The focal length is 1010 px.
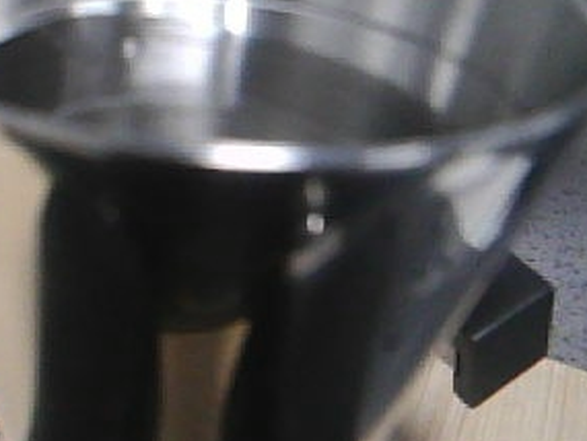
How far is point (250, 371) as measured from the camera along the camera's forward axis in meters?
0.061

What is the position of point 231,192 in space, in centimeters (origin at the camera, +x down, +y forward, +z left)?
(-0.1, 5.2, 0.3)

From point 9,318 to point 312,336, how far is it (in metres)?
0.019

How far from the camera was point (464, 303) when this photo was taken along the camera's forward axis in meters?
0.076

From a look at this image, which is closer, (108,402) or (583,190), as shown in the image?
(108,402)

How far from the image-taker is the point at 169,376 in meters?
0.061

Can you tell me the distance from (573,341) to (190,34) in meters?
0.223

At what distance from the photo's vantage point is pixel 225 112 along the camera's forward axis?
0.104 m

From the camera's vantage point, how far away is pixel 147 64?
10.3cm

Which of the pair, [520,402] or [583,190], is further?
[583,190]

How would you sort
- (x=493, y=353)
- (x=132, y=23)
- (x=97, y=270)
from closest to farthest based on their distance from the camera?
(x=97, y=270) < (x=132, y=23) < (x=493, y=353)

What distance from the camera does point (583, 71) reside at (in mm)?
85

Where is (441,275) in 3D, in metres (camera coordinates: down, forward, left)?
(0.003, 0.065, -0.009)

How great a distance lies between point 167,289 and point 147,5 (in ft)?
0.178

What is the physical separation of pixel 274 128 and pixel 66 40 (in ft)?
0.075

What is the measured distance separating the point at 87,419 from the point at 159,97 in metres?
0.045

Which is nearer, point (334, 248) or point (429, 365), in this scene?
point (334, 248)

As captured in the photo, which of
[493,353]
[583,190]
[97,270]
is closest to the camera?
[97,270]

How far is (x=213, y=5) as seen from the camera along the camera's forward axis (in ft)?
0.344

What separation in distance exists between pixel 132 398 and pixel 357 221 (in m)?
0.018

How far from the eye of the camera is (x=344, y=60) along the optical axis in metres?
0.104

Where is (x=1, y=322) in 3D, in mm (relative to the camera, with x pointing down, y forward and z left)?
(7, 63, 19)

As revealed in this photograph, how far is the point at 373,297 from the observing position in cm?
6.2
